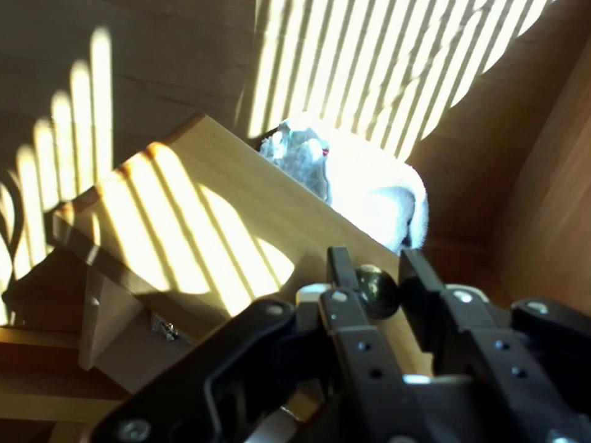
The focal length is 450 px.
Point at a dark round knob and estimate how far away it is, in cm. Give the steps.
Location: (380, 296)
Edges: (374, 265), (383, 318)
Span in the image = sqrt((383 - 374)^2 + (318 - 265)^2) = 54 px
Actual span: about 2.0 cm
Distance from the camera = focal length * actual span / span in the image = 450 * 2.0 / 54 = 16.7 cm
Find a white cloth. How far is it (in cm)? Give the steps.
Location: (365, 183)
Edges: (283, 122), (427, 229)
Span in the image = sqrt((427 - 283)^2 + (229 - 122)^2) = 179 px
Actual span: about 13.9 cm
Distance from the camera = focal length * actual span / span in the image = 450 * 13.9 / 179 = 34.9 cm
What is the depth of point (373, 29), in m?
0.317
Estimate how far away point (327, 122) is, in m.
0.353
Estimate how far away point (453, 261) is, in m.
0.428
